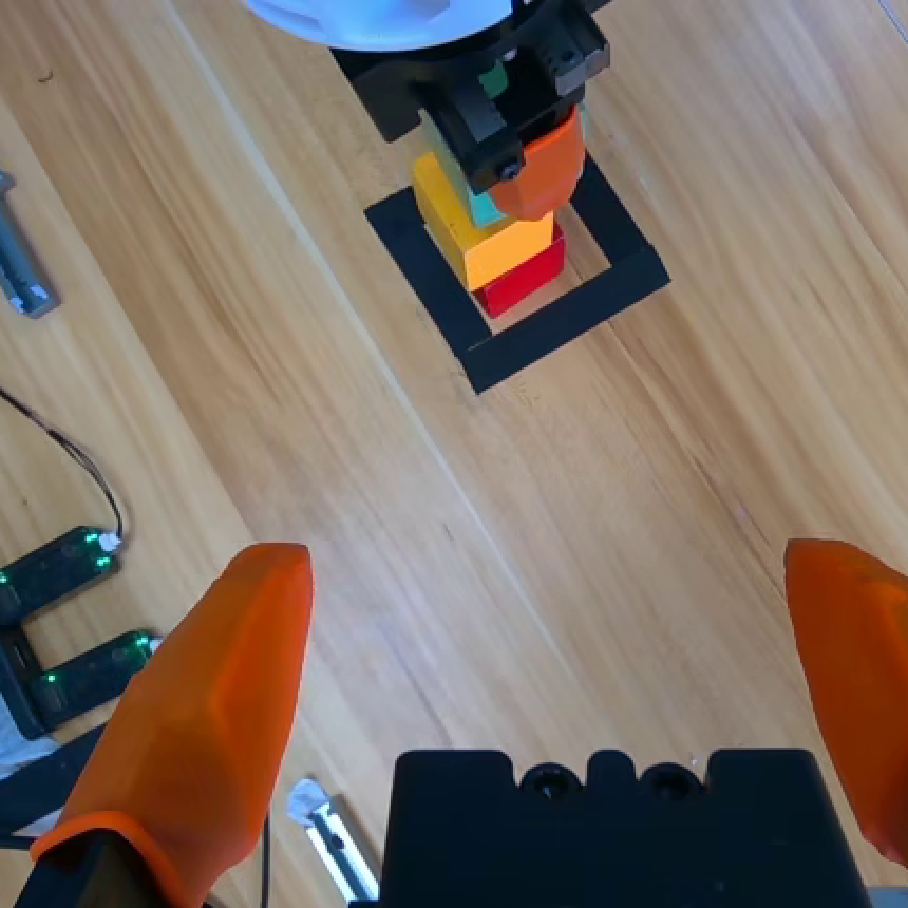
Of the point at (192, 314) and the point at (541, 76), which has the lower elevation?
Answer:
point at (192, 314)
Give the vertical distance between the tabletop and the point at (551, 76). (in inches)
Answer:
7.3
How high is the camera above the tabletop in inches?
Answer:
14.5
